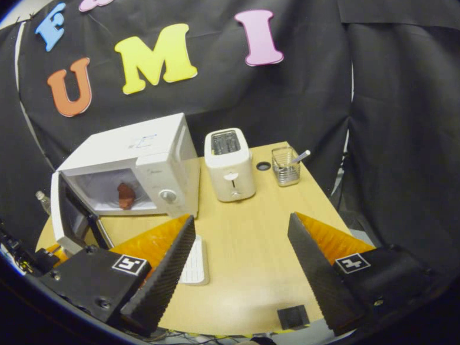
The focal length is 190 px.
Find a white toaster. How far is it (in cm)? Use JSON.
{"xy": [228, 156], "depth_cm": 50.6}
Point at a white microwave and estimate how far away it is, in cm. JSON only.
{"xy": [139, 156], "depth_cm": 39.5}
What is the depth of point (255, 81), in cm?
77.4
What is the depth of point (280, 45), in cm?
69.9
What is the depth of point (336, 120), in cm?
87.8
